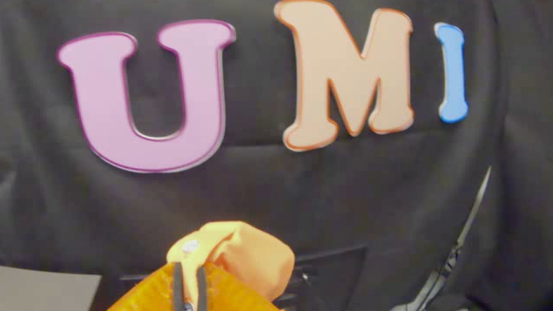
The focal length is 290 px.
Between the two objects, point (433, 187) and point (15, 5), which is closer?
point (15, 5)

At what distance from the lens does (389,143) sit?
2.011 feet

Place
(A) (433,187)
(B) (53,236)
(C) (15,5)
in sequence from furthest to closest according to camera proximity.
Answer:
(A) (433,187)
(B) (53,236)
(C) (15,5)

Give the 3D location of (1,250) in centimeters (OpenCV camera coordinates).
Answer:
(-64.7, 29.3, 41.9)

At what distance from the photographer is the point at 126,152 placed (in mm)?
457

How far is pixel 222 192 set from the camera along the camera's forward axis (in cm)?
53.0

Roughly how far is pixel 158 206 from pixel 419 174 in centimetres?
62.6

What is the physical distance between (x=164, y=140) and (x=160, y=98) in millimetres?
87

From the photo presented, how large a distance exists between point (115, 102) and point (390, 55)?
560 mm

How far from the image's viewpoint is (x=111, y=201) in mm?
476

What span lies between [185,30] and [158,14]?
0.060m

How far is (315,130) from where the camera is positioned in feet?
1.759

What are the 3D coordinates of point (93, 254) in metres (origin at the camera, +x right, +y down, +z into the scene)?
(-0.382, 0.261, 0.497)

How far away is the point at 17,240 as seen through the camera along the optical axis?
1.410 feet

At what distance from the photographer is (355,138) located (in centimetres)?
57.8

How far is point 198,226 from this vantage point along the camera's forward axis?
0.540 metres

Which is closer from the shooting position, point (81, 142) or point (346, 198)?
point (81, 142)

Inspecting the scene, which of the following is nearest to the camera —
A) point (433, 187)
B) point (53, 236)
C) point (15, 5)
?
point (15, 5)

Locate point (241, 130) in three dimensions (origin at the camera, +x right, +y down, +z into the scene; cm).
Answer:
(-6.1, -5.1, 50.1)

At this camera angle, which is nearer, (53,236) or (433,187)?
(53,236)

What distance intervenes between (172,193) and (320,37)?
1.421 ft

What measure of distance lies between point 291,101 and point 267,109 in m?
0.047

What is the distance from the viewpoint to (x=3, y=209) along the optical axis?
398 mm
